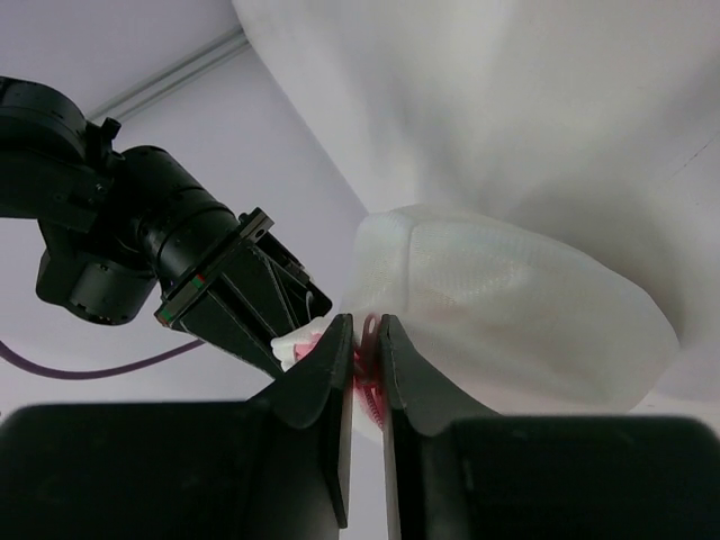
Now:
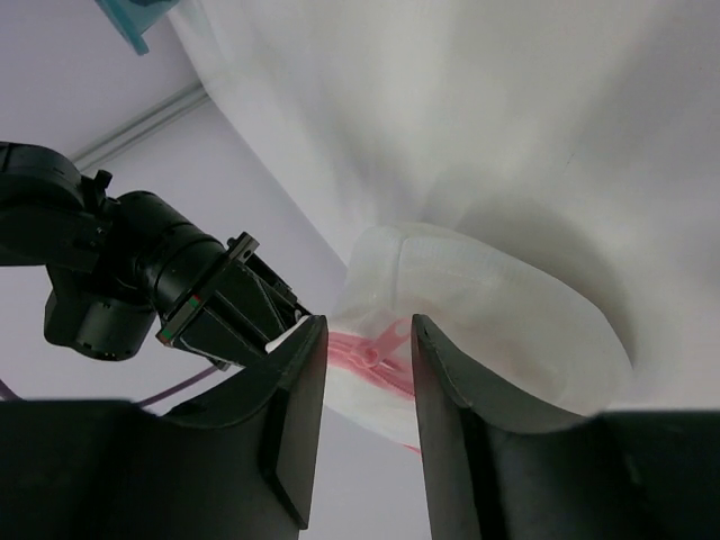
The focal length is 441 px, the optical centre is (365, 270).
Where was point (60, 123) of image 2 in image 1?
[98, 65]
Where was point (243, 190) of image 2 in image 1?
[280, 146]
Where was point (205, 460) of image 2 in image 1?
on the gripper
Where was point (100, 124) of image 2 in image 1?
[138, 68]
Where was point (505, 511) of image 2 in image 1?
on the gripper
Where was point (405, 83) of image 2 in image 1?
[483, 42]
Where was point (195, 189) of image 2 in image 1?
[231, 142]
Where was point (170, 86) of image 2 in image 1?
[210, 30]
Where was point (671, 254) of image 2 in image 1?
out of view
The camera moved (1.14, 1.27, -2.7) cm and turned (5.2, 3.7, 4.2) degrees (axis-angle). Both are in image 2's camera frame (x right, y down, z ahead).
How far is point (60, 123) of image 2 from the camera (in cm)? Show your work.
Match in image 1: (98, 65)
Lens distortion: small
With the camera's turn undone = (98, 65) rotated by (-5.2, -3.7, -4.2) degrees = (55, 125)
Shift in x = 55 - 60 = -5 px, too small to triangulate
Estimated depth ≈ 74.9 cm
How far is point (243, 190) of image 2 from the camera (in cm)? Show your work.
Match in image 1: (280, 146)
Lens distortion: small
With the camera's turn undone = (280, 146) rotated by (-5.2, -3.7, -4.2) degrees = (245, 194)
Shift in y = 194 - 190 = 4 px, too small to triangulate
Estimated depth ≈ 82.2 cm
